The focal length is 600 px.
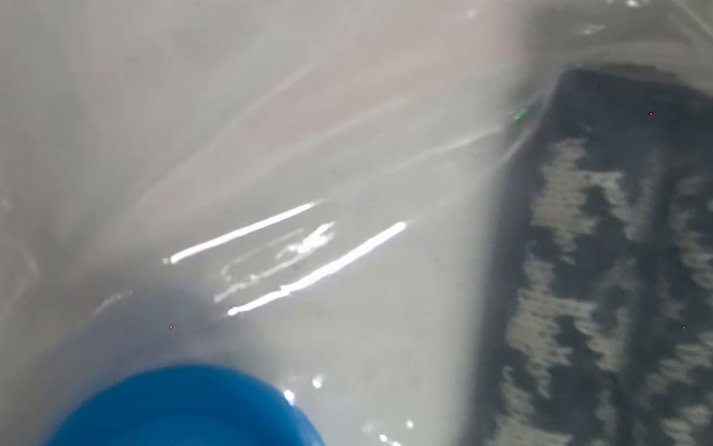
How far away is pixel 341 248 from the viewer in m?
0.121

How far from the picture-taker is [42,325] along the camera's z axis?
0.285 ft

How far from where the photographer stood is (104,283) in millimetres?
93

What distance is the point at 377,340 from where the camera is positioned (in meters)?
0.129

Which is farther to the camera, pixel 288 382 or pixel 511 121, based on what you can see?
pixel 511 121

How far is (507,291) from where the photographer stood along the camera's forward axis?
145 millimetres

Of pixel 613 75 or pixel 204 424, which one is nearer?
pixel 204 424

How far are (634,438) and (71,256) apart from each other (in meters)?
0.121

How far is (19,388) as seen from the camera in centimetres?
8.6

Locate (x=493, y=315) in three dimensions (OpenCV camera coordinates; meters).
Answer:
(0.027, 0.018, 0.144)

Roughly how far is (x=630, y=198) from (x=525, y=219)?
2.4 centimetres

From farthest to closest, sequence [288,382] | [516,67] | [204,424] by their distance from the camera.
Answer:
[516,67]
[288,382]
[204,424]

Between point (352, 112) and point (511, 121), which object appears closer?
point (352, 112)

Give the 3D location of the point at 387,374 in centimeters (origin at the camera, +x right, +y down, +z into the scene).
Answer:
(0.5, 2.9, 13.2)

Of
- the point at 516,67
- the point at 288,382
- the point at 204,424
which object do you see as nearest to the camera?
the point at 204,424

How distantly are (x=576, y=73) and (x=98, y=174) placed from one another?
11.0 cm

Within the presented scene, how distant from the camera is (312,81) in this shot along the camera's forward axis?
0.367 feet

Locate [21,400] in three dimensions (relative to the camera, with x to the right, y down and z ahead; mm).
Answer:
(-52, 27, 86)

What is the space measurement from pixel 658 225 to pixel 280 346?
0.285ft

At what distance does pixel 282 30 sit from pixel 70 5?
0.038 metres

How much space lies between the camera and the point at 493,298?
0.471 feet

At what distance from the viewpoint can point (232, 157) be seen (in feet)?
0.341

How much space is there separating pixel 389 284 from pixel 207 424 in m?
0.051
